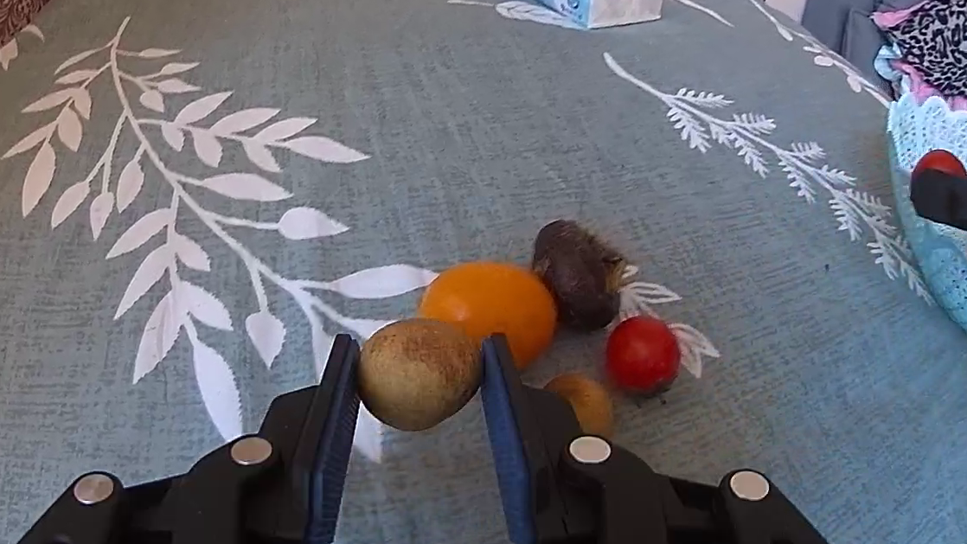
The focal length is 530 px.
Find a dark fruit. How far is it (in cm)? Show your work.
Pixel: (572, 261)
Endpoints: (569, 325), (583, 228)
Span in pixels = sqrt((583 - 569)^2 + (325 - 228)^2) = 98 px
True span: about 3.4 cm
Distance = focal length * true span / span in pixels = 530 * 3.4 / 98 = 18.4 cm
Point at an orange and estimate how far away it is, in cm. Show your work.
Pixel: (480, 297)
Endpoints: (440, 274), (553, 335)
Span in pixels = sqrt((553 - 440)^2 + (335 - 274)^2) = 128 px
True span: about 4.2 cm
Distance = focal length * true span / span in pixels = 530 * 4.2 / 128 = 17.4 cm
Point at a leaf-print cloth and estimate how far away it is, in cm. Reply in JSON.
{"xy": [4, 328], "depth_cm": 16.4}
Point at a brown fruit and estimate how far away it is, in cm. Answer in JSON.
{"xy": [418, 370], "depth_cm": 10.8}
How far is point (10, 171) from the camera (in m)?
0.225
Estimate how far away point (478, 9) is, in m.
0.382
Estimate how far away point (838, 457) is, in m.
0.136
